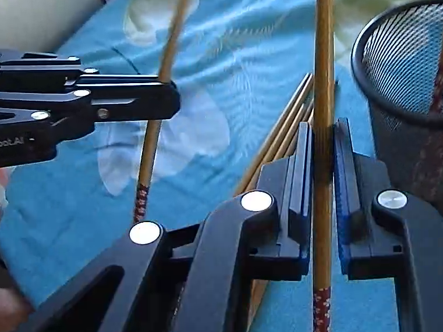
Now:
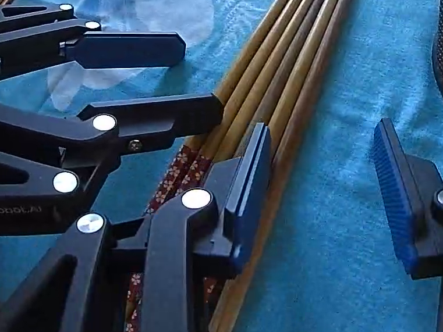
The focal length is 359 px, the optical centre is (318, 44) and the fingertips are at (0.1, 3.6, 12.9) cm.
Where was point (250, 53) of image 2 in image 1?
[257, 161]
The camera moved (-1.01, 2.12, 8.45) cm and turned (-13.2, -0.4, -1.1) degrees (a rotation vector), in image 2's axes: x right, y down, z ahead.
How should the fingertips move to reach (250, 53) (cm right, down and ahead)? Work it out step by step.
Same point in image 1: (257, 161)
Lens distortion: too large to triangulate
Estimated depth ≈ 16.4 cm
Right of the camera = (x - centre x) * depth / focal length = (250 - 318) * 16.4 / 359 = -3.1 cm
Down from the camera = (y - centre y) * depth / focal length = (53 - 44) * 16.4 / 359 = 0.4 cm
From the fingertips = (right, down, depth) - fingertips = (-3.1, 0.4, 16.4) - (0.1, 3.6, 12.9) = (-3.2, -3.2, 3.5) cm
Between the fingers? no
